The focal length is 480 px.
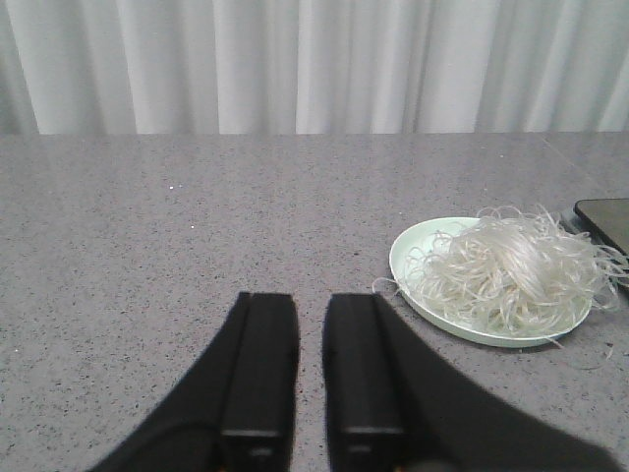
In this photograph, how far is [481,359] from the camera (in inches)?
15.72

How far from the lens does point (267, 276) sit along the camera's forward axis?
0.48m

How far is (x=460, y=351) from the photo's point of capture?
406 millimetres

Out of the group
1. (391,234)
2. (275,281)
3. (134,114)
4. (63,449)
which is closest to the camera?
(63,449)

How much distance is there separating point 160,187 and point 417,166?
363 mm

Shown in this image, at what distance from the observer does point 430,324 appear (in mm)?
430

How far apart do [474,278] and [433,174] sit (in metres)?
0.30

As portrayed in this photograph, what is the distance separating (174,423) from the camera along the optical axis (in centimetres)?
7.1

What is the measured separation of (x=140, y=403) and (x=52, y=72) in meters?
0.58

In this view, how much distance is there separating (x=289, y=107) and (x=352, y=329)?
73.1 cm

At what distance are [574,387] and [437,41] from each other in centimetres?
56.4

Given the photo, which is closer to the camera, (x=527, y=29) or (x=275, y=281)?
(x=275, y=281)

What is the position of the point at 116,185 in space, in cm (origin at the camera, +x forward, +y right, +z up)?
(64.2, -26.4, 3.8)

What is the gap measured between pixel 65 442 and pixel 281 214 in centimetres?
32.5

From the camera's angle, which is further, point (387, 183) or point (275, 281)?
point (387, 183)

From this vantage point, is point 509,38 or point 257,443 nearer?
point 257,443

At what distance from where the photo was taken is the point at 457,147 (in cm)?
77.3

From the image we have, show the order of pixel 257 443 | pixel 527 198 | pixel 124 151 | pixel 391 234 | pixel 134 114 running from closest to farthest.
pixel 257 443 < pixel 391 234 < pixel 527 198 < pixel 124 151 < pixel 134 114

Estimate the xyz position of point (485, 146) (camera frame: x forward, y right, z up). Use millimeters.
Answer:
(775, 272, 109)

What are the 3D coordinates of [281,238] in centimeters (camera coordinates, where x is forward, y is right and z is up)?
(54.4, -3.8, -2.7)

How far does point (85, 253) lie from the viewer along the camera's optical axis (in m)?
0.52

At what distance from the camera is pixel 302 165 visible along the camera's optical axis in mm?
704

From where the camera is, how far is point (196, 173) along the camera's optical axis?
2.221ft
